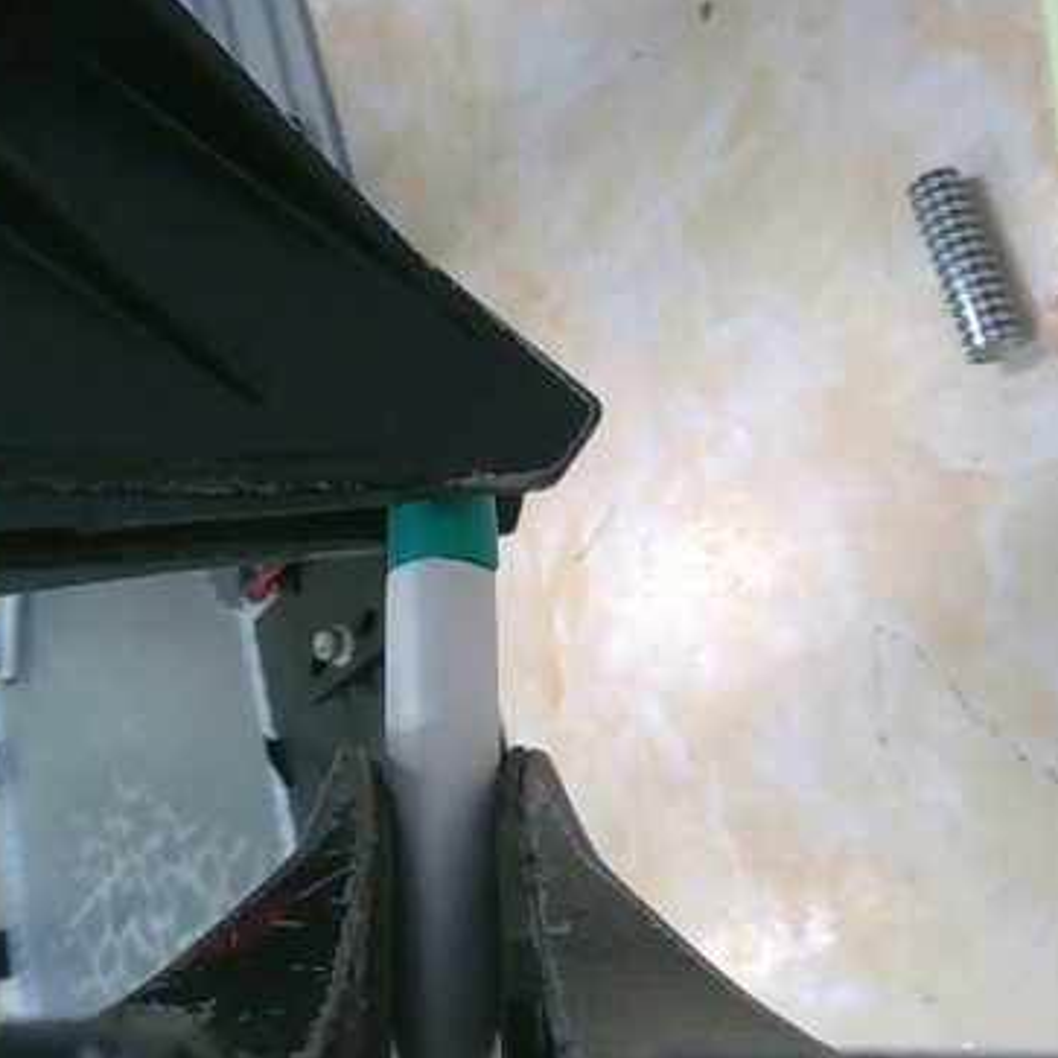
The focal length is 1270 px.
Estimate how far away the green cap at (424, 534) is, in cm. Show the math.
Real size: about 1.2 cm
Edge pixels: (385, 536), (496, 533)
Apparent size = sqrt((496 - 385)^2 + (536 - 533)^2) = 111 px
Distance = focal length * real size / apparent size = 1270 * 1.2 / 111 = 13.7 cm
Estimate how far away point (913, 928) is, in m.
0.24
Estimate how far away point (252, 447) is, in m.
0.12
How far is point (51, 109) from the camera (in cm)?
12.7
